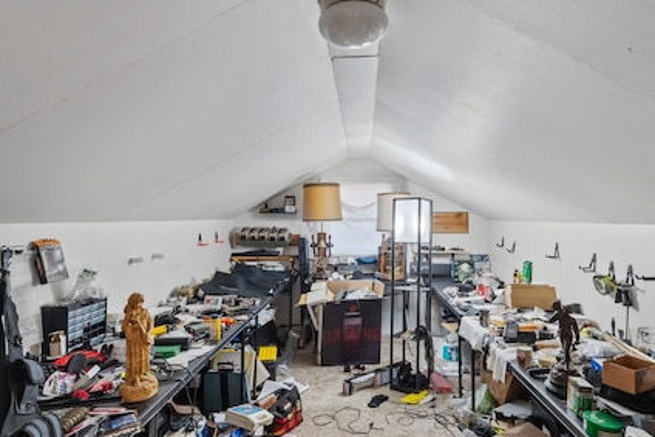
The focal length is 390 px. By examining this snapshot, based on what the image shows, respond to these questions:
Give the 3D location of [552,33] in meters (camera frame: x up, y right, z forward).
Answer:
(0.54, 0.66, 1.11)

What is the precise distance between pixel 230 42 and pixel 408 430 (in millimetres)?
2747

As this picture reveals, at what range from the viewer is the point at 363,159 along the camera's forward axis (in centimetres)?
533

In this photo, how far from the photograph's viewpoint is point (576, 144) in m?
1.68

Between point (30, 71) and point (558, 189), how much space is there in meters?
2.58

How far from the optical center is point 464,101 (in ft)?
6.26

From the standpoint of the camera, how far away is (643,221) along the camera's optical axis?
7.22 feet

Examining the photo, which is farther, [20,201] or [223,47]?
[20,201]

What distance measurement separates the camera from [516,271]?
4.04 meters

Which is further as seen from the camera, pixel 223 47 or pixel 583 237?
pixel 583 237

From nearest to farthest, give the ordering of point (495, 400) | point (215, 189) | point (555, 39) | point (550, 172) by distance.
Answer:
point (555, 39) → point (550, 172) → point (495, 400) → point (215, 189)

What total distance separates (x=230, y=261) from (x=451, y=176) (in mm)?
2954

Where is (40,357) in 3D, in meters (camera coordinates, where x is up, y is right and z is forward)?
(-0.73, -1.49, 2.14)

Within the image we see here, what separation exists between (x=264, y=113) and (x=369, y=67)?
66 centimetres

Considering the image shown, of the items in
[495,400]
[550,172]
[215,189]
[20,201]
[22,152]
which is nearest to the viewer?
[22,152]

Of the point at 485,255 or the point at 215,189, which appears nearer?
the point at 215,189

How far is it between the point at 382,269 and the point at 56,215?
3.62m

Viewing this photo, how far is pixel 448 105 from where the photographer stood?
2074mm

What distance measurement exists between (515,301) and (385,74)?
2.17m

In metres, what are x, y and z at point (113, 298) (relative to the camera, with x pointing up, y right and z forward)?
(-0.57, -1.49, 2.84)

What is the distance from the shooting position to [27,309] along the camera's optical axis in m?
2.11

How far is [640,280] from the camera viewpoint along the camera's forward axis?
2282mm

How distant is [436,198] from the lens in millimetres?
5194
